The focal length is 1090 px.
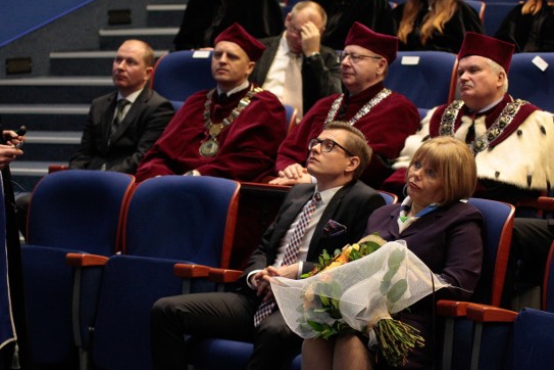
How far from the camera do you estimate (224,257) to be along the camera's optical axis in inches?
166

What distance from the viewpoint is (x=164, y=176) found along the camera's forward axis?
4.48 m

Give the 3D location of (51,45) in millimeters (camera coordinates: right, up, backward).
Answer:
(-1533, 947, -7386)

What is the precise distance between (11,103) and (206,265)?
3187 mm

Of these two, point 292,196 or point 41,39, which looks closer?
point 292,196

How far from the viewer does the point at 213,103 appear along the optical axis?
5.26m

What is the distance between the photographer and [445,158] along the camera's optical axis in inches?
143

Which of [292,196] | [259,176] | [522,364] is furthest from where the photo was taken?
[259,176]

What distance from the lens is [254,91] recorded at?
5177mm

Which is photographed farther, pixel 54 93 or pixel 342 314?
pixel 54 93

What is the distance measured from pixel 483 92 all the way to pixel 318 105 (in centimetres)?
82

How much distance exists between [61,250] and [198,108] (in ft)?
3.87

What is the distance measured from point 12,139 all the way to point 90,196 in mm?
903

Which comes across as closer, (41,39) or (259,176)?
(259,176)

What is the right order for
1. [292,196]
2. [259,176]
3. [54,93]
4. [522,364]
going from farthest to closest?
[54,93], [259,176], [292,196], [522,364]

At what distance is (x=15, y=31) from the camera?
7229 mm

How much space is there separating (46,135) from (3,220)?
287 cm

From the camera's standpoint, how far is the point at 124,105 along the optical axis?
18.0 ft

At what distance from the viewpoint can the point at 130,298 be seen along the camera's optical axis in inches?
165

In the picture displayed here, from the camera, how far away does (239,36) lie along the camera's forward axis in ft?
16.8

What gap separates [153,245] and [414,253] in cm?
125

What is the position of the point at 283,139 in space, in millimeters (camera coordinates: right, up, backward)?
(28, 211, -5062)

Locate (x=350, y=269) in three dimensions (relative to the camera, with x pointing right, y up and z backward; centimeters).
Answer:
(23, -26, -337)
